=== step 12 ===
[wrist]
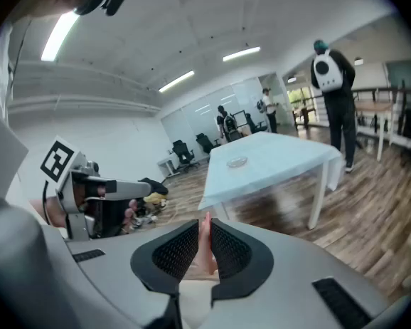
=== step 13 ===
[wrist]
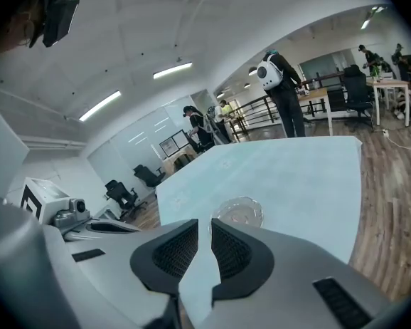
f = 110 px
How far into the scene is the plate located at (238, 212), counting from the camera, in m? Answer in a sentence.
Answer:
The camera sees the plate located at (238, 212) at a depth of 0.30 m.
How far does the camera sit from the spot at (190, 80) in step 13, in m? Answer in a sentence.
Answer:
As far as I can tell, the spot at (190, 80) in step 13 is 3.61 m from the camera.
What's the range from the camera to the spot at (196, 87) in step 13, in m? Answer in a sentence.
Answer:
The spot at (196, 87) in step 13 sits 3.77 m from the camera.
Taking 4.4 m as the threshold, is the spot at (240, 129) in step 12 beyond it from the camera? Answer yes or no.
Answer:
No.
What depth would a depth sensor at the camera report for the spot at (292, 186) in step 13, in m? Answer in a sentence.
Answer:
The spot at (292, 186) in step 13 sits 0.27 m from the camera.
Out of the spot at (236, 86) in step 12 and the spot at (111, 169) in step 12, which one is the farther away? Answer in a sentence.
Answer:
Checking the spot at (236, 86) in step 12 against the spot at (111, 169) in step 12, the farther from the camera turns out to be the spot at (236, 86) in step 12.
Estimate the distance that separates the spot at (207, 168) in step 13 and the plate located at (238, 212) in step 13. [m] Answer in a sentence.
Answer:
The direct distance between the spot at (207, 168) in step 13 and the plate located at (238, 212) in step 13 works out to 0.47 m.
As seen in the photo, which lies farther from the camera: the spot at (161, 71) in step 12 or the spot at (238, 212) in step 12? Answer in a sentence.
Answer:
Of the pair the spot at (161, 71) in step 12 and the spot at (238, 212) in step 12, the one farther out is the spot at (161, 71) in step 12.
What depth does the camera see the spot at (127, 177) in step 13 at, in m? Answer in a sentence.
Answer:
As far as I can tell, the spot at (127, 177) in step 13 is 3.22 m from the camera.
